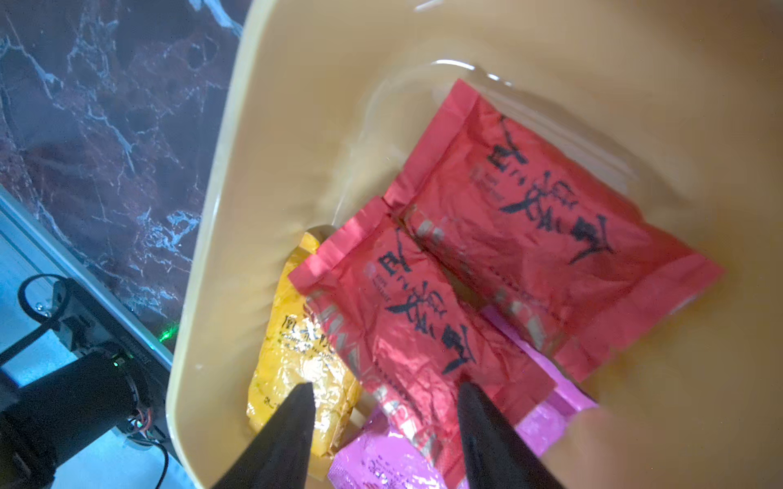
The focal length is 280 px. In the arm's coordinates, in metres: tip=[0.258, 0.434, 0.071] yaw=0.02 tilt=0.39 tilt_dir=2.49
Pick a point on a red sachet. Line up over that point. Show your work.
Red sachet: pixel (414, 342)
Going straight down, the gripper lands at: (392, 381)
Gap right in the image: about 0.007 m
Gap up in the image: about 0.015 m
Image right, in the arm's axes = (cos(yaw), sin(yaw)) = (cos(0.02), sin(0.02)) = (1.000, 0.020)
Image up, in the arm's axes = (-sin(yaw), cos(yaw)) = (-0.020, 1.000)
Move = gap right * image right + gap up * image up = 0.007 * (1.000, 0.020) + 0.015 * (-0.020, 1.000) = (0.007, 0.015) m
Target = tip + move = (0.258, 0.434) + (0.007, 0.015) = (0.265, 0.449) m
Length of the move = sqrt(0.007^2 + 0.015^2) = 0.017 m
Lined up to begin with (within 0.02 m)? 0.017 < 0.02, so yes
